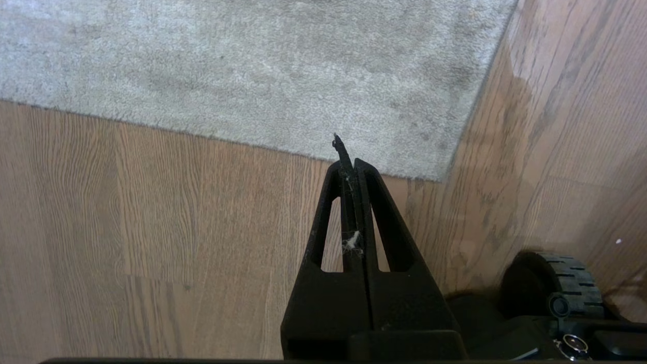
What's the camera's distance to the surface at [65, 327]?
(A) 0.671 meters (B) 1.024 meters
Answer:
(A) 0.671 meters
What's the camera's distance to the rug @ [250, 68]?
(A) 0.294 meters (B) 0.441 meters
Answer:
(B) 0.441 meters
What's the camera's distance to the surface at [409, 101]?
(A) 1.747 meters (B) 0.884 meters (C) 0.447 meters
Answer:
(C) 0.447 meters
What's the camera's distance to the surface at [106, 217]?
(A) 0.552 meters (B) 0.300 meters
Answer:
(A) 0.552 meters
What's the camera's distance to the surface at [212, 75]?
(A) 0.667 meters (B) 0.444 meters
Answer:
(B) 0.444 meters
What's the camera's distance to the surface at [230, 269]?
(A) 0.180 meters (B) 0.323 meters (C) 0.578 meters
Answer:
(C) 0.578 meters
